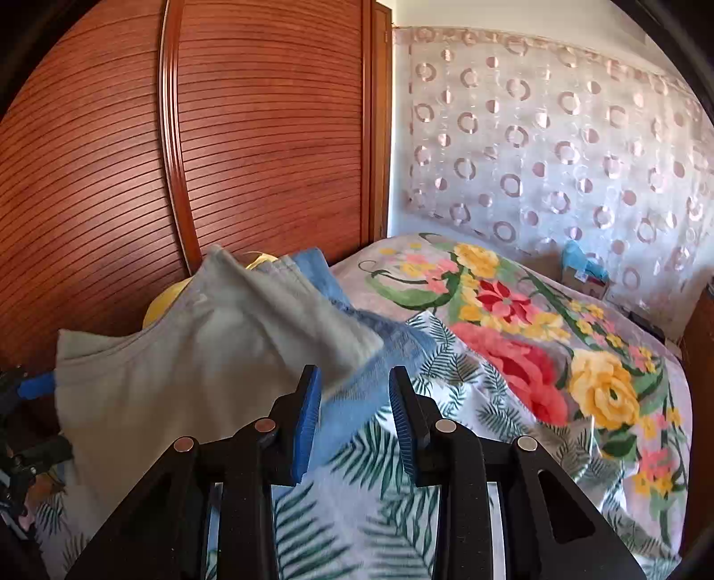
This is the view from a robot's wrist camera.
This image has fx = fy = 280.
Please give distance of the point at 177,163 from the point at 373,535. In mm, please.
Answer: 793
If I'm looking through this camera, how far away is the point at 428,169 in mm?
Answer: 1854
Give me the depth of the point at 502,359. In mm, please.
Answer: 647
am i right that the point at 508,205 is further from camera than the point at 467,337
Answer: yep
